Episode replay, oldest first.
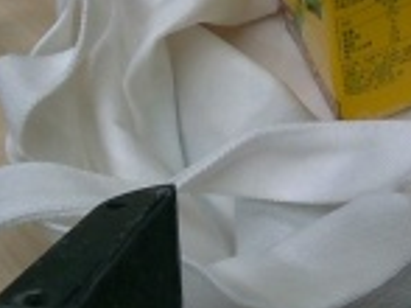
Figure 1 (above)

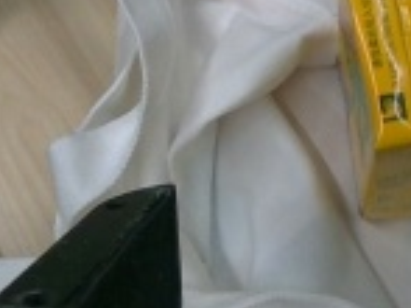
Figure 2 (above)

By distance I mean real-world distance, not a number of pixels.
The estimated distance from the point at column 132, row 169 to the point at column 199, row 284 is 4.6 centimeters.
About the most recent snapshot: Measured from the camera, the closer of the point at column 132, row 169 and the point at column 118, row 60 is the point at column 132, row 169.
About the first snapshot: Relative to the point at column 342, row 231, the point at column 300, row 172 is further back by 3.1 centimeters.
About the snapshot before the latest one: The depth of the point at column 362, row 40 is 18.5 centimeters.
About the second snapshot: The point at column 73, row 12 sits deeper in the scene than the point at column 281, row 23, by 5.8 centimeters.
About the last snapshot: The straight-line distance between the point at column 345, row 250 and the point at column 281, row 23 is 8.9 centimeters.
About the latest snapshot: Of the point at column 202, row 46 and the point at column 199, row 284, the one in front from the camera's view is the point at column 199, row 284.
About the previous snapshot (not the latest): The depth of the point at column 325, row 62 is 20.1 centimeters.
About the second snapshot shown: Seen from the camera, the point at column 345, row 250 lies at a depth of 22.5 centimeters.
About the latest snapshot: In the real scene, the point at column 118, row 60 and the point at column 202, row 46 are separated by 3.3 centimeters, point to point.
